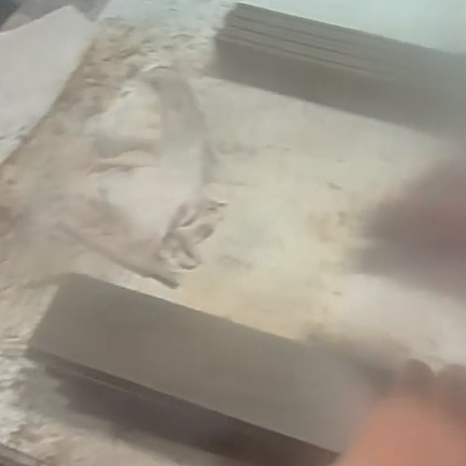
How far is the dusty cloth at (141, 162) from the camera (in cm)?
56.6
